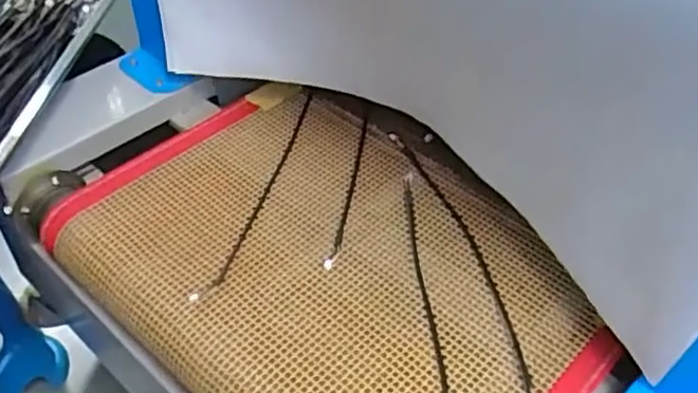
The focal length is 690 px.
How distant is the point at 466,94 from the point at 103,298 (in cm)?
30.7

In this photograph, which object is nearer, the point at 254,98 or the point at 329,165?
the point at 329,165

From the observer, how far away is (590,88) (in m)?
0.390

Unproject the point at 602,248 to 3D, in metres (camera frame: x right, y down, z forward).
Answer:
(0.160, 0.033, 0.437)

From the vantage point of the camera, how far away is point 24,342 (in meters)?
1.014

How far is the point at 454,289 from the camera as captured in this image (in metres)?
0.498

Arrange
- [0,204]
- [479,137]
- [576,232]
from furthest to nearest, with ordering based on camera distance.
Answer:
[0,204] > [479,137] > [576,232]

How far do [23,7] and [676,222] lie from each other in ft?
2.139

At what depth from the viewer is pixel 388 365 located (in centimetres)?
45.4

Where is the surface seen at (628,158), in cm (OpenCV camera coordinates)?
(15.9, -2.1, 39.5)

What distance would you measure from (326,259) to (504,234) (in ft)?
0.470

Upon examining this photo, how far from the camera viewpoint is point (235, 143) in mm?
604

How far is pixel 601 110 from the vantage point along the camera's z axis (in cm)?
39.3

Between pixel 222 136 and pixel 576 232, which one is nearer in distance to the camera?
pixel 576 232

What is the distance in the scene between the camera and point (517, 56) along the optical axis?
440 mm

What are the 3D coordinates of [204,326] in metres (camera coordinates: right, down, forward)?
(-0.099, 0.090, 0.475)

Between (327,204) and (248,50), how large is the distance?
14.4cm

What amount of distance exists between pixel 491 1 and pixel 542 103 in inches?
2.82

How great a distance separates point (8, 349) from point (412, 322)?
0.741 m

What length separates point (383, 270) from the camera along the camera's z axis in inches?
19.96

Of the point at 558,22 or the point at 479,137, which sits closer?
the point at 558,22

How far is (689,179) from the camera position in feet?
1.178

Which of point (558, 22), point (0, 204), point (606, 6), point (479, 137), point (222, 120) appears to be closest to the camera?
point (606, 6)
